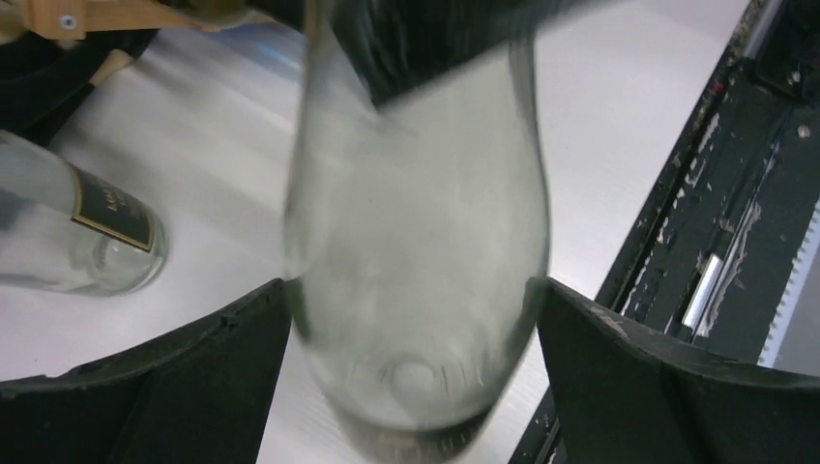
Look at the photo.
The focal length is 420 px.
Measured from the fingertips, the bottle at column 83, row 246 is 225 millimeters away.
